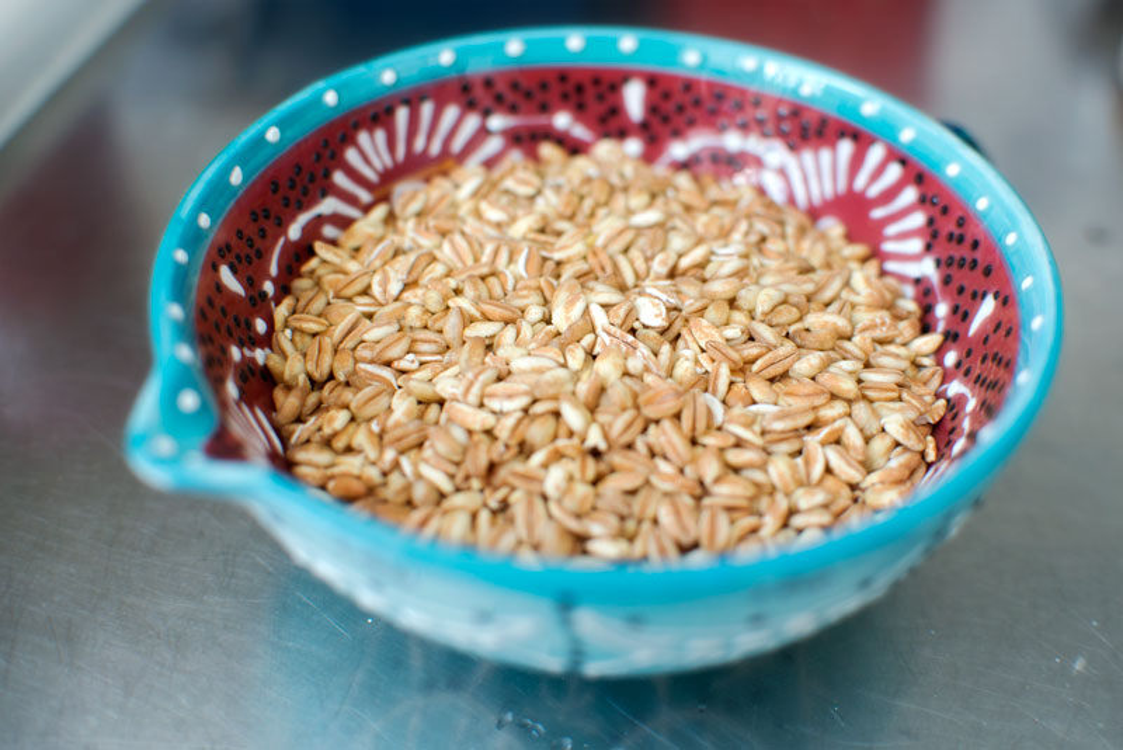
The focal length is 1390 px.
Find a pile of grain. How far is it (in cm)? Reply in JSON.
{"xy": [600, 365], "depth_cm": 19.7}
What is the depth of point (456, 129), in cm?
23.6
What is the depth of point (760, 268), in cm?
21.9
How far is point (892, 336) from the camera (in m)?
0.211
